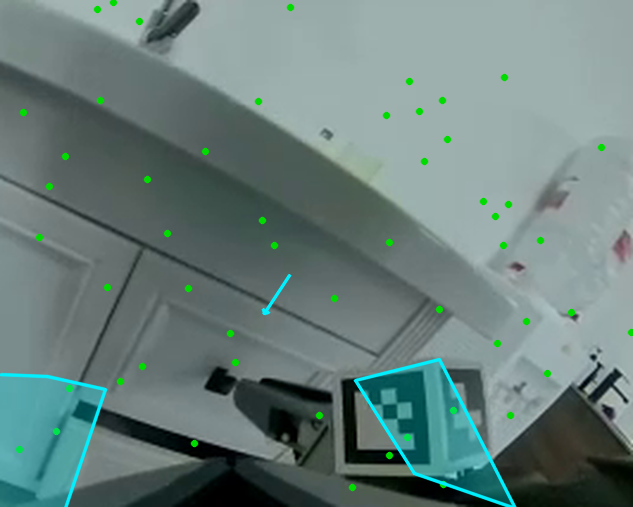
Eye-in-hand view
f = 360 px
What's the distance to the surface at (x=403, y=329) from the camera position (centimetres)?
40.5 centimeters.
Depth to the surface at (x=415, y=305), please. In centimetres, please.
39.3 centimeters.
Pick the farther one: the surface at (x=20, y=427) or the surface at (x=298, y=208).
The surface at (x=20, y=427).
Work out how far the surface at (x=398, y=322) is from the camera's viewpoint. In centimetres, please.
39.8 centimeters.
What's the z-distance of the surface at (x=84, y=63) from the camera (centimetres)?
18.7 centimeters.
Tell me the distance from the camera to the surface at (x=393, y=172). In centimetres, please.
81.9 centimeters.
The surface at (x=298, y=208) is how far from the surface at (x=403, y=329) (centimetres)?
21.2 centimeters.
